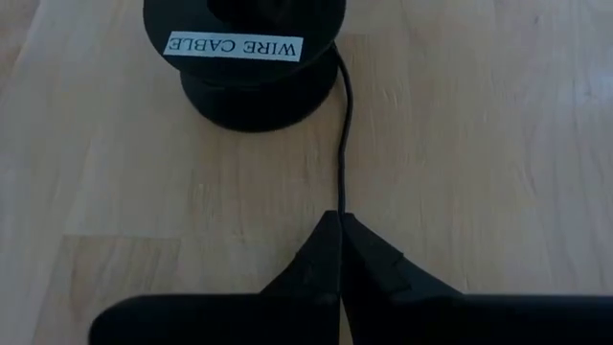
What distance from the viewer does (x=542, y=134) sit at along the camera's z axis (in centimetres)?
10.8

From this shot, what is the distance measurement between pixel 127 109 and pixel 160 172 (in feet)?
0.095

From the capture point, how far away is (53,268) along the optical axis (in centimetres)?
9.8

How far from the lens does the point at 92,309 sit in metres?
0.094

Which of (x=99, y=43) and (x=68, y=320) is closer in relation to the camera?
(x=68, y=320)

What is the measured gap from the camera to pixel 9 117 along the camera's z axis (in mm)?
113

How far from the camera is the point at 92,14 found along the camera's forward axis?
12.6cm

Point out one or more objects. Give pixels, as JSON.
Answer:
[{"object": "wire", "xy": [346, 126]}]

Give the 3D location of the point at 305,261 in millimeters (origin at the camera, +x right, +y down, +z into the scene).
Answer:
(-1, 19, 70)

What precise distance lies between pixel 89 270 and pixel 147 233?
20 mm

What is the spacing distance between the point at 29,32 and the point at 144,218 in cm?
9.4

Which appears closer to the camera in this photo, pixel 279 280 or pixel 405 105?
pixel 279 280

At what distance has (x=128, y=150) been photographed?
0.109 metres

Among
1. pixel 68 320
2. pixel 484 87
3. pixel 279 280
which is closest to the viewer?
pixel 279 280

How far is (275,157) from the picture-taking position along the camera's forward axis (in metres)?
0.108

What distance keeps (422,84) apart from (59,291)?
140mm

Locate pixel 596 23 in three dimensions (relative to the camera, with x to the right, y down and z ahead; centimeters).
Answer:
(11.2, -5.9, 12.1)

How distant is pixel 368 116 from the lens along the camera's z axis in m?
0.111
